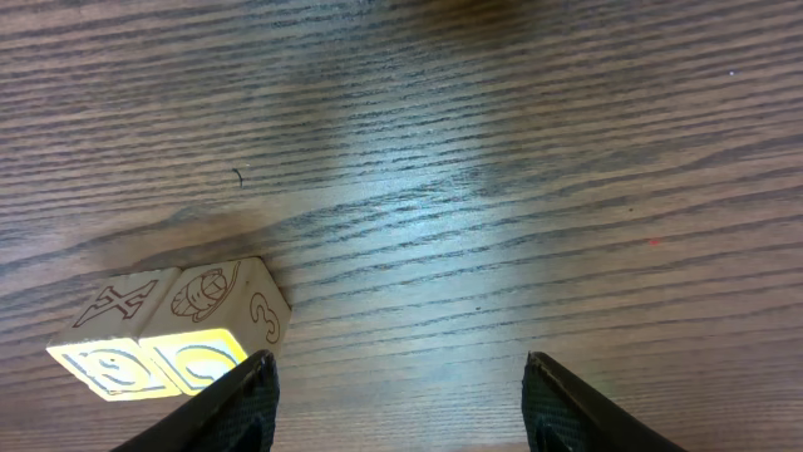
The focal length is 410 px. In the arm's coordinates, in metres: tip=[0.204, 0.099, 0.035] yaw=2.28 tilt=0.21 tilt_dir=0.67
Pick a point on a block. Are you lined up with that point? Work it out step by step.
Block: at (95, 349)
Going straight down, the gripper lands at: (399, 247)
Gap right in the image: about -0.090 m
Gap up in the image: about -0.018 m
Image right, in the arm's axes = (cos(yaw), sin(yaw)) = (cos(2.28), sin(2.28)) = (-0.651, 0.759)
Image up, in the arm's axes = (-sin(yaw), cos(yaw)) = (-0.759, -0.651)
Move = gap right * image right + gap up * image up = -0.090 * (-0.651, 0.759) + (-0.018) * (-0.759, -0.651) = (0.072, -0.057) m
Target = tip + move = (0.204, 0.099) + (0.072, -0.057) = (0.276, 0.042) m
Distance to move = sqrt(0.072^2 + (-0.057)^2) = 0.092 m
Lined up (within 0.02 m)? 0.092 >= 0.02, so no
